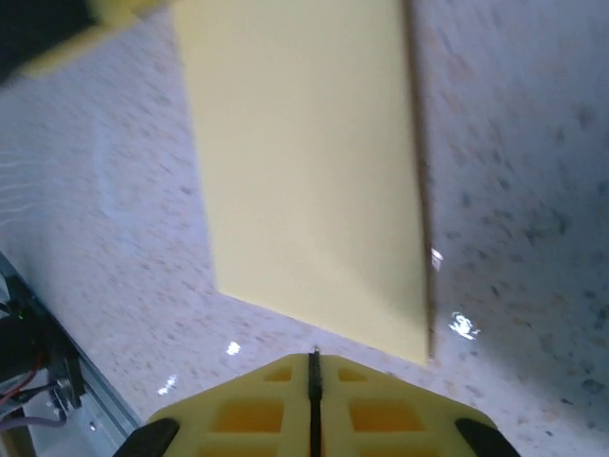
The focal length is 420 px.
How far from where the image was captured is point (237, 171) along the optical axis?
0.14m

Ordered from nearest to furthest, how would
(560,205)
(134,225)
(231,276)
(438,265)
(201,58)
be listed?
1. (560,205)
2. (438,265)
3. (201,58)
4. (231,276)
5. (134,225)

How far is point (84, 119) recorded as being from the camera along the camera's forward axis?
22.9 centimetres

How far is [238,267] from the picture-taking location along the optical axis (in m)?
0.16

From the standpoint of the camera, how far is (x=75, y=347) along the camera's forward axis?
380mm

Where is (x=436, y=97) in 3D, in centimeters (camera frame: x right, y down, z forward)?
(2.9, -2.8, 8.9)

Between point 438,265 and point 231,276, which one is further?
point 231,276

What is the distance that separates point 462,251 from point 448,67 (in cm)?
4.0

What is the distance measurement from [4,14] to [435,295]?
12.6 cm

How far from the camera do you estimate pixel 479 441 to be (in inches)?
2.26

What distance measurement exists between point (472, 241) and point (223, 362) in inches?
5.24

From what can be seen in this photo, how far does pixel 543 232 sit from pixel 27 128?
353mm

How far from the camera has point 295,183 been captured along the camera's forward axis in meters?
0.13

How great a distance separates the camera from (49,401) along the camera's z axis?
481mm

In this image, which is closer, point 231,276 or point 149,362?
point 231,276

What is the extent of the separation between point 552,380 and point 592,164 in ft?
0.15

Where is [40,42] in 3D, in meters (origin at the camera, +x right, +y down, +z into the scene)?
(-0.069, -0.049, 0.108)

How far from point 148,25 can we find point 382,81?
0.11 m

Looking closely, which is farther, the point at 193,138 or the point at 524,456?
the point at 193,138

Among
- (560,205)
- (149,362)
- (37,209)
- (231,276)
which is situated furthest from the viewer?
(37,209)

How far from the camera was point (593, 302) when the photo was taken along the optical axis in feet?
0.26

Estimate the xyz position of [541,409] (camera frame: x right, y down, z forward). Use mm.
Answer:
(52, 40, 90)

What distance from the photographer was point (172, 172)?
17.5cm
